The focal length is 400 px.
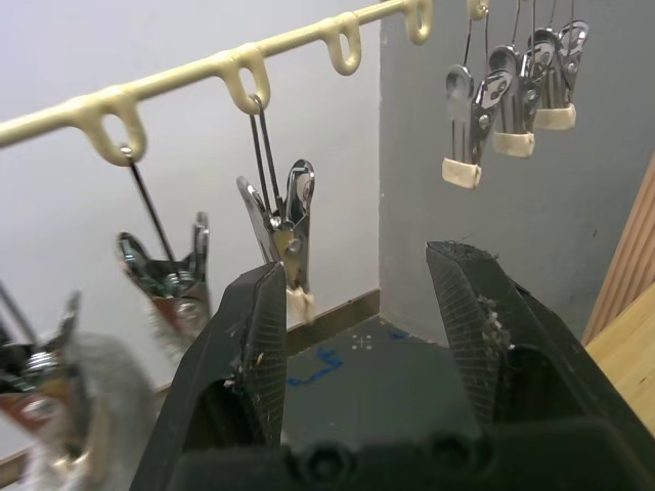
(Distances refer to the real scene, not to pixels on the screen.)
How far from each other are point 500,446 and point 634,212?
0.434 meters

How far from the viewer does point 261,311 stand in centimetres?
7.9

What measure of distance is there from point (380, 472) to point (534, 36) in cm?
24.6

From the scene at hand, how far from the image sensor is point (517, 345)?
0.065 meters

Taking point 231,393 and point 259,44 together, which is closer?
point 231,393

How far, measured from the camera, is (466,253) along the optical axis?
8.9 centimetres

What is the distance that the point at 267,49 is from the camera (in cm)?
13.0

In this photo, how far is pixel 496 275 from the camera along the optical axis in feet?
0.258

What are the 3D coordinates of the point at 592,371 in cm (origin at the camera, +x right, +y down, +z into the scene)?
(4.2, 2.0, 6.2)

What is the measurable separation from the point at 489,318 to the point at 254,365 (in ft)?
0.136

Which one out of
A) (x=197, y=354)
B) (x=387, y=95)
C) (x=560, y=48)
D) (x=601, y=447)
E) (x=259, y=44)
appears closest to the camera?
(x=601, y=447)

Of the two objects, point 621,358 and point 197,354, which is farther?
point 621,358

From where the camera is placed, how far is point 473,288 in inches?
2.98

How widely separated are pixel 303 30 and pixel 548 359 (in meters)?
0.122

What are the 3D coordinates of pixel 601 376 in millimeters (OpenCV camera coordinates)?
(43, 21, 62)

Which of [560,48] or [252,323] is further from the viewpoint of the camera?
[560,48]

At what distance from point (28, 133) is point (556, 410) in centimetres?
13.0

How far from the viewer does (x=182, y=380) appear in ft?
0.216

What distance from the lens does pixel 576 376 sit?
6.2 centimetres

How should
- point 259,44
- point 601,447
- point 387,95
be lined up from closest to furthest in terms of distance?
1. point 601,447
2. point 259,44
3. point 387,95

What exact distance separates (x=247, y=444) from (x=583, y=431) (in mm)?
51

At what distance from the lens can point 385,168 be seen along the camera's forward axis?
3.345 ft

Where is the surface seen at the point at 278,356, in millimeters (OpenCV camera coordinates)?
(-10, 24, 86)
